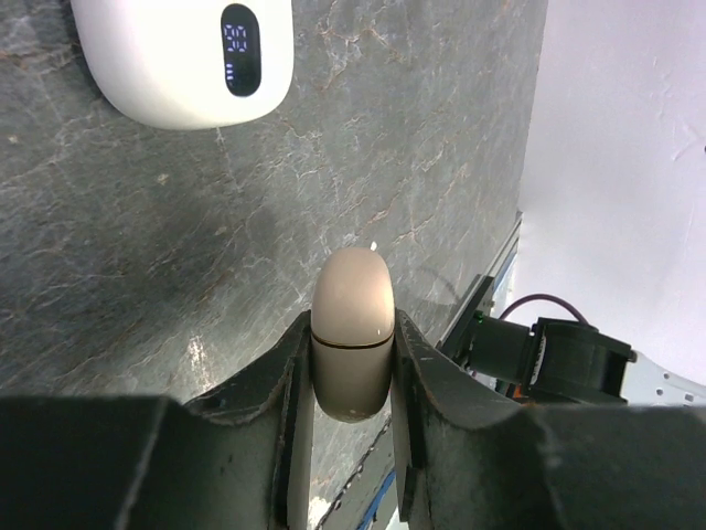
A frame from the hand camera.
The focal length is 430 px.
From the lens, the point at (29, 321) is about 9 cm away.
The distance from the camera to the point at (174, 117) comes out to 9 cm.
The distance from the camera to the point at (300, 192) exceeds that to the point at (351, 413) by 5 cm.
The estimated depth of the point at (23, 183) from the camera is 9 cm.
The depth of the point at (671, 271) is 64 cm.
The depth of the point at (257, 319) is 16 cm.
